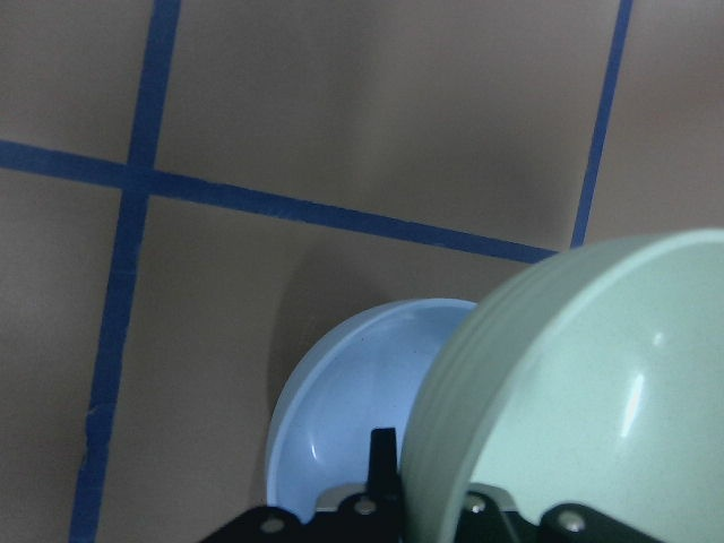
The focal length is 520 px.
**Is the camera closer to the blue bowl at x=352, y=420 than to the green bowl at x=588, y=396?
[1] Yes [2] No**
2

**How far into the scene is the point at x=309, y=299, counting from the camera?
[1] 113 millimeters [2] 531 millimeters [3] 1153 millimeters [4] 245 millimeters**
4

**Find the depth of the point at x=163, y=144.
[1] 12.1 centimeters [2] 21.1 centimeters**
2

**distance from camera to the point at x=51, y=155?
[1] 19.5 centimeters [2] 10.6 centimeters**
1

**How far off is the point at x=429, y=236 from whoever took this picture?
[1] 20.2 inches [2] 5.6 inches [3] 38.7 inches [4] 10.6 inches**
4

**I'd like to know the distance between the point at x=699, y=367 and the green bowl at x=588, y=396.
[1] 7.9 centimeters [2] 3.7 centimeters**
2

